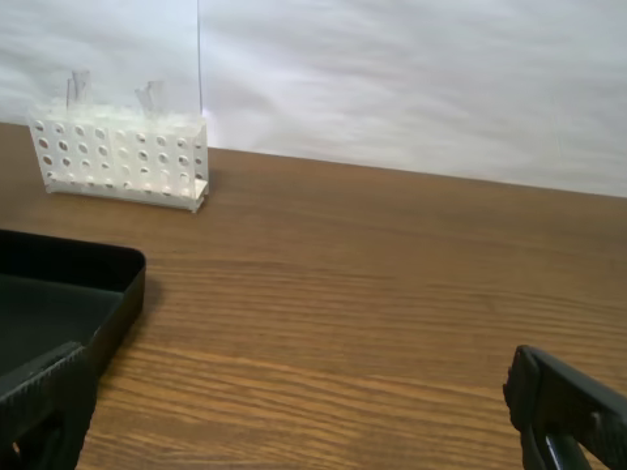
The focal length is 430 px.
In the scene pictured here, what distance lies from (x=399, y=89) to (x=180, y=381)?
0.463 metres

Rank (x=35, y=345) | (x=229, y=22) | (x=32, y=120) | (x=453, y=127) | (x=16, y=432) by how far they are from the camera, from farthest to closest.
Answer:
(x=453, y=127), (x=229, y=22), (x=32, y=120), (x=35, y=345), (x=16, y=432)

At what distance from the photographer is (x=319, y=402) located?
0.296m

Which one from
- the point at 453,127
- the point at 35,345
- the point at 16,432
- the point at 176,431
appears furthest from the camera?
the point at 453,127

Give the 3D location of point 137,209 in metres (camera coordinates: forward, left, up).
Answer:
(0.477, 0.199, 0.029)

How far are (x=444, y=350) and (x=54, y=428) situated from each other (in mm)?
315

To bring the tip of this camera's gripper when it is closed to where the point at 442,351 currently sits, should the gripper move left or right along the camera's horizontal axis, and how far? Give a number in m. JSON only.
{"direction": "right", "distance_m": 0.108}

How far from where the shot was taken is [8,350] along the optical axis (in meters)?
0.298

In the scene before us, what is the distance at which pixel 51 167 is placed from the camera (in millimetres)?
480

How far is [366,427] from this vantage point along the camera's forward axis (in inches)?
11.20

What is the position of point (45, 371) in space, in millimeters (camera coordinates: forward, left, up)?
(83, 53, -27)

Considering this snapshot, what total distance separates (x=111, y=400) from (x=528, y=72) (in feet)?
1.949

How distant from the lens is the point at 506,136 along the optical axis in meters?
0.609

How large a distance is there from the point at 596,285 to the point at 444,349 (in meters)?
0.217

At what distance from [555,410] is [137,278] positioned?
0.290m

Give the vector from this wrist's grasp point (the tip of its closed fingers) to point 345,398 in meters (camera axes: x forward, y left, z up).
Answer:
(0.202, -0.025, -0.084)

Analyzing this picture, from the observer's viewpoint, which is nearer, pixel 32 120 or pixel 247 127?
pixel 32 120

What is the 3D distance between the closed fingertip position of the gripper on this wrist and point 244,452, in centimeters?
19.4

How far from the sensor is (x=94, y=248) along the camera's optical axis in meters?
0.337

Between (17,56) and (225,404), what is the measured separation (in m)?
0.592

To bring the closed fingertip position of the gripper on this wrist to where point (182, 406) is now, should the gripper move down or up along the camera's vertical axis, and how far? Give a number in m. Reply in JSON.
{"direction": "down", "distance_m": 0.083}

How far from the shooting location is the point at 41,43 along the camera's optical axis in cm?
57.5

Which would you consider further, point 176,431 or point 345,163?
point 345,163

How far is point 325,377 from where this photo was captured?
31.4 cm

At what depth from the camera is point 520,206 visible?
586mm

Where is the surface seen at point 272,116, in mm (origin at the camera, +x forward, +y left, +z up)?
(610, 59, 169)
